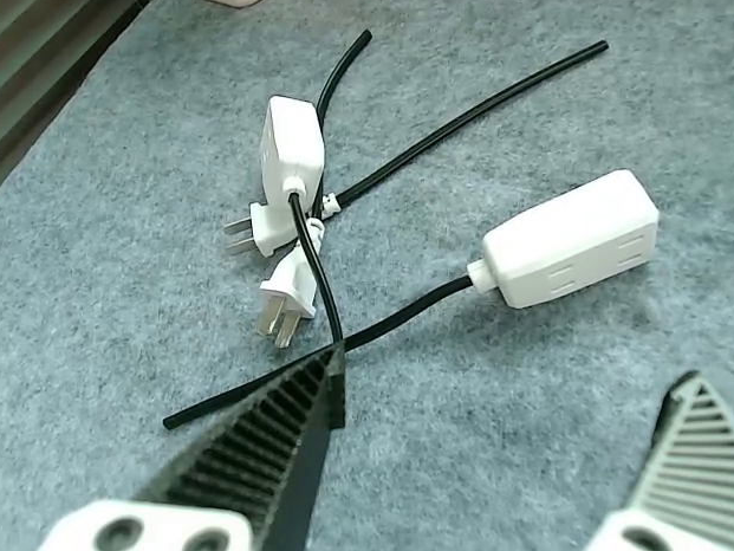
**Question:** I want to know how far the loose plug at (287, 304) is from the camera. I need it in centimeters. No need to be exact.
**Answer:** The depth is 19 cm.

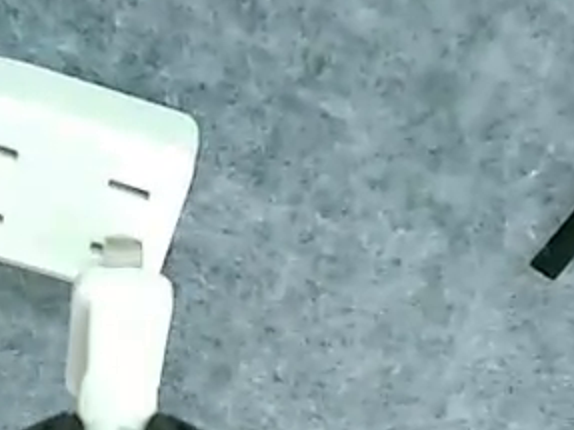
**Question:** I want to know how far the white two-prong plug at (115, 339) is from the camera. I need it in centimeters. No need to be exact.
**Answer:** The depth is 13 cm.

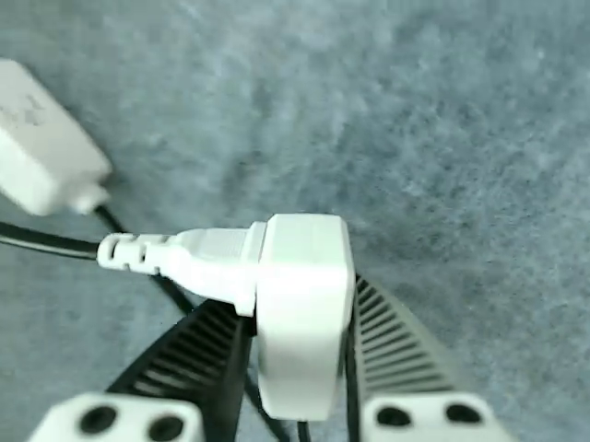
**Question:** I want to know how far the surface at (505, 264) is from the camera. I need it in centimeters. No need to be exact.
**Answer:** The depth is 14 cm.

